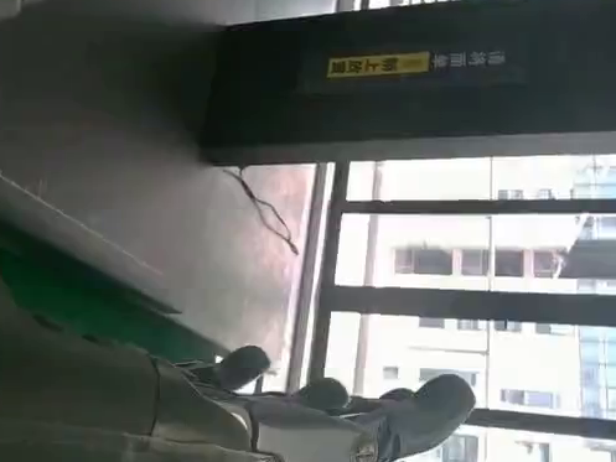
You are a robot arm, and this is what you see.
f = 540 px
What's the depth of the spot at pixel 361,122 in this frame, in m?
approximately 0.455 meters
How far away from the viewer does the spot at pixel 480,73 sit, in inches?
approximately 17.2 inches
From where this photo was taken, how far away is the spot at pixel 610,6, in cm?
approximately 42.5 centimeters
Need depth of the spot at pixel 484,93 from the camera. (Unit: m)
approximately 0.429 meters
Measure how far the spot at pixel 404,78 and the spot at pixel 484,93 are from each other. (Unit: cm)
approximately 6.9 centimeters
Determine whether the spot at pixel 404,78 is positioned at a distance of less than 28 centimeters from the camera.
no
